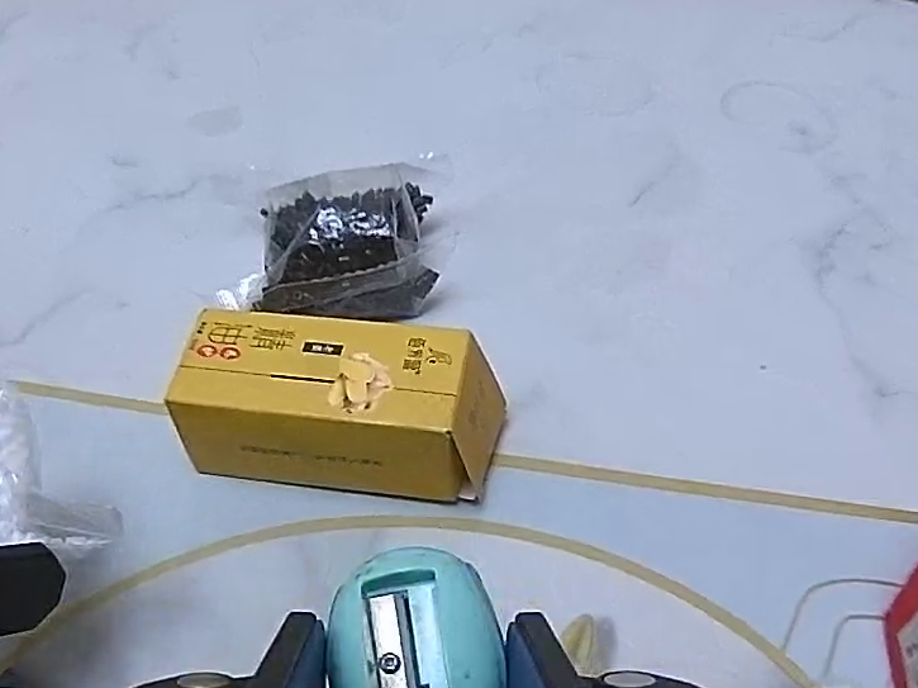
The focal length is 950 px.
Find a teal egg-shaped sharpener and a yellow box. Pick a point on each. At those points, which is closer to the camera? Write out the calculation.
Teal egg-shaped sharpener: at (412, 637), depth ~ 13.7 cm
Yellow box: at (391, 408), depth ~ 21.2 cm
Comparison: 13.7 < 21.2
Closer to the camera: teal egg-shaped sharpener
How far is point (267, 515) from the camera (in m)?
0.234
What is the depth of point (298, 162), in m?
0.318
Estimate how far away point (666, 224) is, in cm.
29.1
